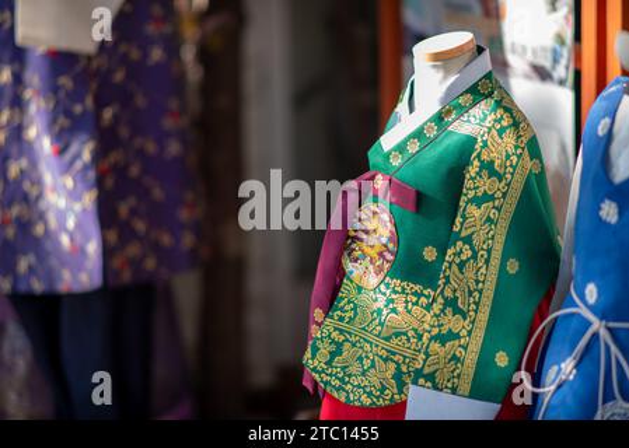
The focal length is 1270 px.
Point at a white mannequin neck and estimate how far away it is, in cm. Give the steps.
Pixel: (439, 66)
Edges: (413, 108), (460, 32)
Size in pixels = √((460 − 413)² + (108 − 32)²) = 89 px
Real size ≈ 13.2 cm
Distance = focal length × real size ÷ size in pixels = 1270 × 13.2 ÷ 89 = 188.4 cm
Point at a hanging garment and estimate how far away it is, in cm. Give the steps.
Pixel: (436, 259)
Edges: (374, 405), (506, 94)
Size in pixels = √((506 − 374)² + (405 − 94)²) = 338 px
Real size ≈ 49.1 cm
Distance = focal length × real size ÷ size in pixels = 1270 × 49.1 ÷ 338 = 184.5 cm
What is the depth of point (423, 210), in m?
1.850
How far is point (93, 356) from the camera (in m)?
2.496
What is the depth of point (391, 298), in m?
1.875
